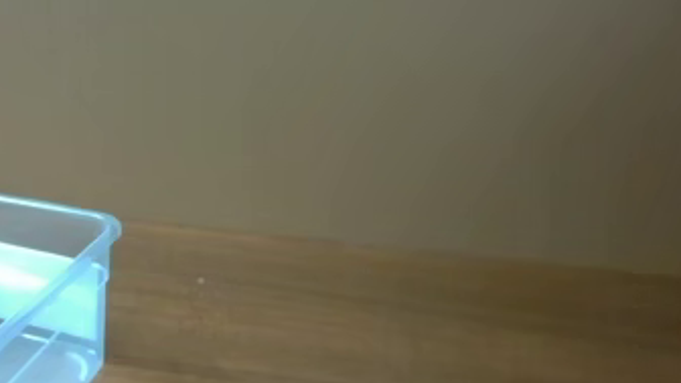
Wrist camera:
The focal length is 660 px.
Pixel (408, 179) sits 62 cm from the camera.
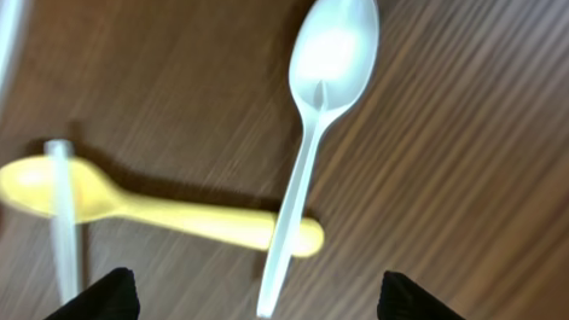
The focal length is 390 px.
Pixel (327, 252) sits 21 cm from the camera.
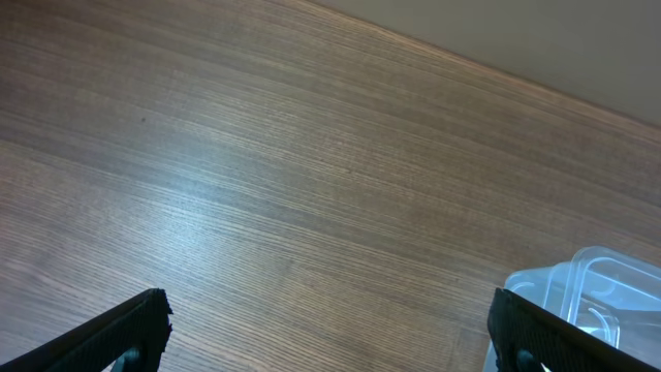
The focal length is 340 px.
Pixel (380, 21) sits 39 cm from the camera.
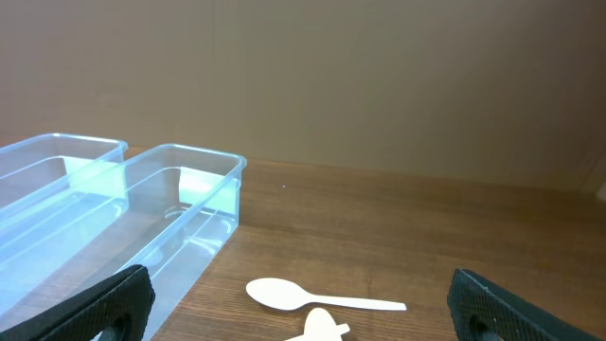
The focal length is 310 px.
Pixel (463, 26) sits 50 cm from the camera.
